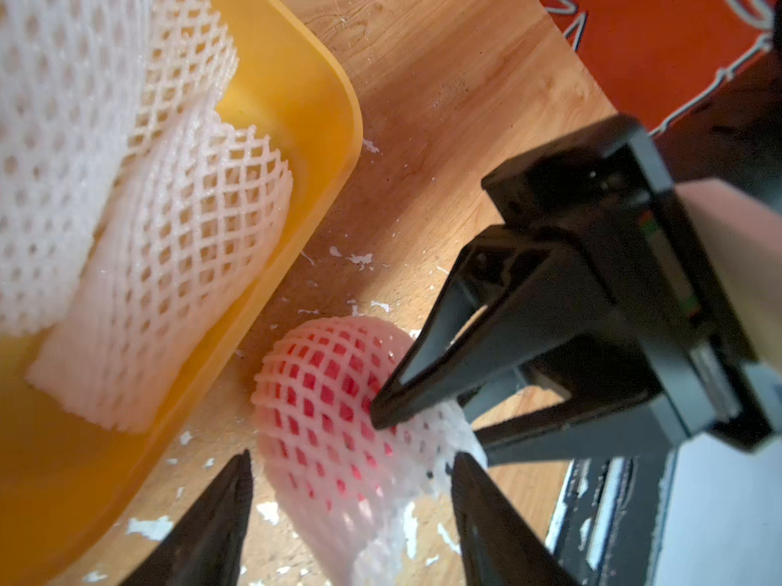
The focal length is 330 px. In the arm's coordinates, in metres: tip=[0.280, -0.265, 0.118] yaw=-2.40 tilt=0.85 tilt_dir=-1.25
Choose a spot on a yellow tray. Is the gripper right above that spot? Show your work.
Yellow tray: pixel (313, 101)
Where the gripper would land: (330, 457)
Gap right in the picture ~ 0.002 m
Gap up in the picture ~ 0.171 m
Picture right, in the arm's axes = (cos(yaw), sin(yaw)) = (cos(-2.40), sin(-2.40)) = (-0.737, -0.675)
Picture up, in the arm's axes = (-sin(yaw), cos(yaw)) = (0.675, -0.737)
Move = gap right * picture right + gap up * picture up = 0.002 * (-0.737, -0.675) + 0.171 * (0.675, -0.737) = (0.114, -0.127) m
Target = tip + move = (0.280, -0.265) + (0.114, -0.127) = (0.394, -0.392) m
Length of the move = sqrt(0.114**2 + (-0.127)**2) = 0.171 m
Lined up (within 0.02 m)? 0.171 >= 0.02, so no
